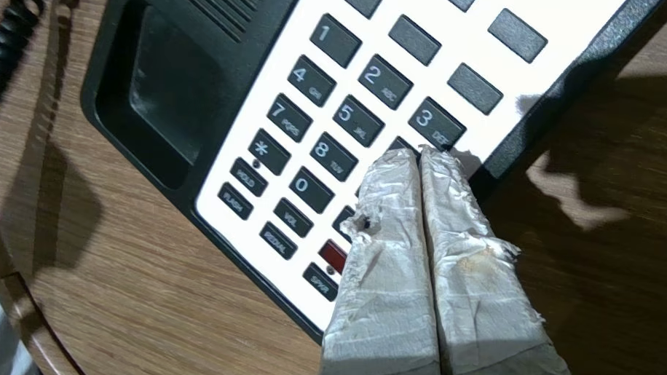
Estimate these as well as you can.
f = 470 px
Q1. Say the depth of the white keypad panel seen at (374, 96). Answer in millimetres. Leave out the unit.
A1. 137

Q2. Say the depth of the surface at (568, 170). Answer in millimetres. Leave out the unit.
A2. 151

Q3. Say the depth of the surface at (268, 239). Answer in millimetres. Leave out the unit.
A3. 168

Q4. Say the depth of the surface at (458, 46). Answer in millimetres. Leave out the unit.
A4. 122

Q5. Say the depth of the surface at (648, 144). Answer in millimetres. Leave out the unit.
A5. 140

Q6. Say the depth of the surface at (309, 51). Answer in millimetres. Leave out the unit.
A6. 144

